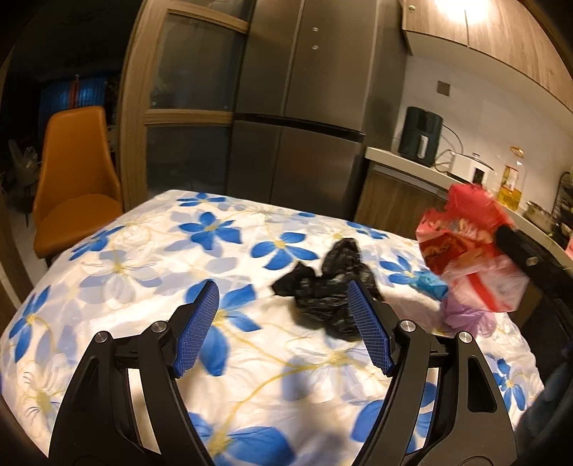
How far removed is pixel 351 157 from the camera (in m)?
0.759

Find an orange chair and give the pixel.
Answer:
[75,179]

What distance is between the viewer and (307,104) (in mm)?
791

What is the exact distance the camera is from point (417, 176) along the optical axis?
2.372 ft

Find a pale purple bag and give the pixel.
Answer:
(468, 318)

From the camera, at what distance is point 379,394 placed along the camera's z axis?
0.131m

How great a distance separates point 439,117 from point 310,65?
74.0 centimetres

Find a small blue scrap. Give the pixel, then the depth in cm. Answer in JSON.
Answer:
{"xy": [429, 283], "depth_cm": 26.4}

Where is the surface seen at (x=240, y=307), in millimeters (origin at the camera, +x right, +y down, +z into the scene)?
(-42, 76, 198)

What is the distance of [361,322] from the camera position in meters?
0.092

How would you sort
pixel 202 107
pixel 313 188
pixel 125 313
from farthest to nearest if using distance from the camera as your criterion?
pixel 202 107 > pixel 313 188 > pixel 125 313

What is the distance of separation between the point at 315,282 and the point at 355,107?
73.1 cm

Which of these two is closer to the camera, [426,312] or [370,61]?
[426,312]

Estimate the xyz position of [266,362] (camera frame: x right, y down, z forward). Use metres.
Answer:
(-0.014, 0.107, 0.150)

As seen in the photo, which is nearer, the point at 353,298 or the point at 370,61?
the point at 353,298

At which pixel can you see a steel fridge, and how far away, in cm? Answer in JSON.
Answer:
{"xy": [297, 108], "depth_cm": 82.2}

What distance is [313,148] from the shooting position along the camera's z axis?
840 millimetres

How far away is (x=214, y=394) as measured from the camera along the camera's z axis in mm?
116

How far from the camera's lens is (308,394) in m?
0.130

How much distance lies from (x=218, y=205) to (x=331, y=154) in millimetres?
555

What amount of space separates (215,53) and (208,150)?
575 mm

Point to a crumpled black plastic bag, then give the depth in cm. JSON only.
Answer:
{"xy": [322, 286], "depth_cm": 18.9}
